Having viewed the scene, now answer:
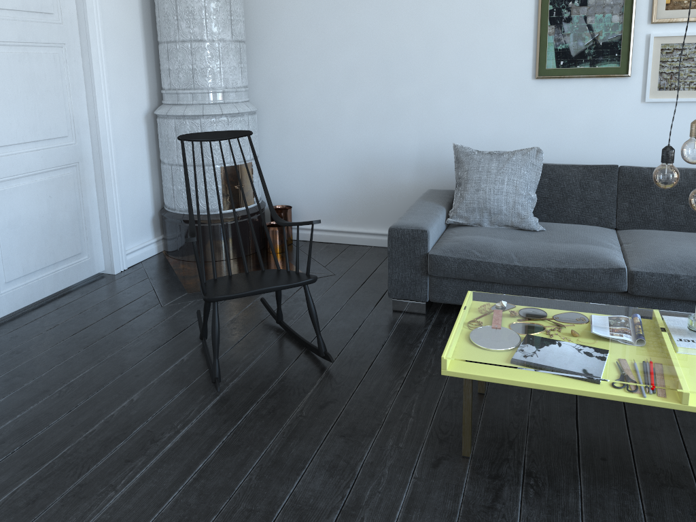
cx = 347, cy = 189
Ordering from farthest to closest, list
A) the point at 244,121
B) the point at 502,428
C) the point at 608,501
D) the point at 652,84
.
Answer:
the point at 244,121 > the point at 652,84 > the point at 502,428 > the point at 608,501

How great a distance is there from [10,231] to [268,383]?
5.84 feet

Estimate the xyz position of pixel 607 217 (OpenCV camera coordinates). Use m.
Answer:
(1.51, 0.16, 3.49)

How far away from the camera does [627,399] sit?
1760mm

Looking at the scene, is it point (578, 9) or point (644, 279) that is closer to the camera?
point (644, 279)

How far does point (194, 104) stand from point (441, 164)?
5.73 feet

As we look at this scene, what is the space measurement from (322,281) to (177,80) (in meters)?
1.67

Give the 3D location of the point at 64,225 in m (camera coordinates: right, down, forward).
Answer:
(-1.73, 0.22, 3.65)

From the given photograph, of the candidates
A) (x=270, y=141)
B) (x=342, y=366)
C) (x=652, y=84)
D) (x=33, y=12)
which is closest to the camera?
(x=342, y=366)

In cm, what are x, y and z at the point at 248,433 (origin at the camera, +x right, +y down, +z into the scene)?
(-37, 90, 221)

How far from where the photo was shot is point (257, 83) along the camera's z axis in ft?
14.9

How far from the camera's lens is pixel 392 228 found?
3177 millimetres

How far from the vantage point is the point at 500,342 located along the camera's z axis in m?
11.2

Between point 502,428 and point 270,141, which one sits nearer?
point 502,428

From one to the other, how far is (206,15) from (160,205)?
1431 millimetres

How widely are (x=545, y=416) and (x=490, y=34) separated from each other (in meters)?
2.49

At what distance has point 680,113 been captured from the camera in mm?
3646

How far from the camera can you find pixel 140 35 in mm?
4141

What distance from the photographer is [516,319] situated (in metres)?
11.6

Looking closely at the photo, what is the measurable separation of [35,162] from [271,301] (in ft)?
5.14

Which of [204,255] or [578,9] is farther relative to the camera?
[204,255]

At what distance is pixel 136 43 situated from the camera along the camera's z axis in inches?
162

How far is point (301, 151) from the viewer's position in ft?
14.9
